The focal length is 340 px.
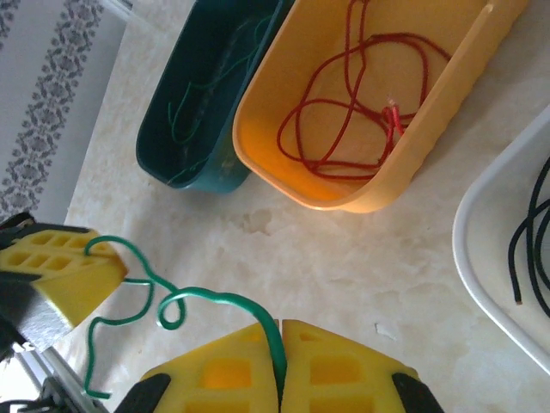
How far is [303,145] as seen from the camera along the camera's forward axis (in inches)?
13.01

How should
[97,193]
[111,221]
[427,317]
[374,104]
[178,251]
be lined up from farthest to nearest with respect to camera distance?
[97,193] > [111,221] > [178,251] > [374,104] > [427,317]

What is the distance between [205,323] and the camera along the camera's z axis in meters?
0.36

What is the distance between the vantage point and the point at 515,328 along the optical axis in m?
0.15

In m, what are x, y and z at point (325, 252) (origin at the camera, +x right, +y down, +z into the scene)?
(0.043, 0.036, 0.292)

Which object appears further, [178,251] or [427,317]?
[178,251]

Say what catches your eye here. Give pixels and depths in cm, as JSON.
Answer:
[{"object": "teal tray", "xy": [158, 147], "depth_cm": 42.3}, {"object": "white tray", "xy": [479, 258], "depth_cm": 18.1}, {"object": "orange tray", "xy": [430, 121], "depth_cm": 21.0}]

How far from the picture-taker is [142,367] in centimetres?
41.0

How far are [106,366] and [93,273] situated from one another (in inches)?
14.13

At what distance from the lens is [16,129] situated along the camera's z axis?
25.58 inches

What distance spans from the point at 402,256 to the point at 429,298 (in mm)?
34

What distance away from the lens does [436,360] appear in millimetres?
221

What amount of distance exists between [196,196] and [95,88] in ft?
1.67

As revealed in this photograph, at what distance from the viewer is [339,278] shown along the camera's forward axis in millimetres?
278

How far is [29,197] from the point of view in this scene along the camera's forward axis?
675 millimetres

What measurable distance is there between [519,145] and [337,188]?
0.15 m

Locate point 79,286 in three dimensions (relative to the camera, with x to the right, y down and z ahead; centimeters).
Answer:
(-10.3, 4.1, 17.7)

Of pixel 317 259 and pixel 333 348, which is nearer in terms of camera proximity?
pixel 333 348
